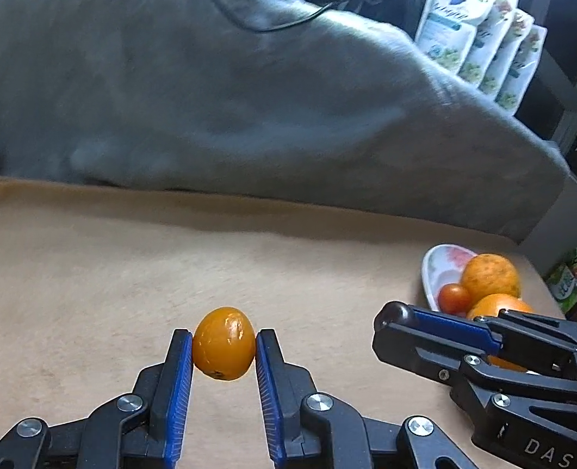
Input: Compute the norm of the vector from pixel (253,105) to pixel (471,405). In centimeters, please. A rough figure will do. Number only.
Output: 23
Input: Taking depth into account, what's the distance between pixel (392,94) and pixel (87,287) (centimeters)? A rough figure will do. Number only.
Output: 29
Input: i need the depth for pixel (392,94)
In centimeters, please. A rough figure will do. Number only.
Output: 27
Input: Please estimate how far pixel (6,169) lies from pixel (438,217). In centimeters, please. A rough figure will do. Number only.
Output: 48
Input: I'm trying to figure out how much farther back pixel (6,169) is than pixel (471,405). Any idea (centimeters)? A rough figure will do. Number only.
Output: 11
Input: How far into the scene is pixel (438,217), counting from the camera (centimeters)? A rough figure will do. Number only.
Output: 41
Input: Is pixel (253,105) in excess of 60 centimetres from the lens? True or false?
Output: False
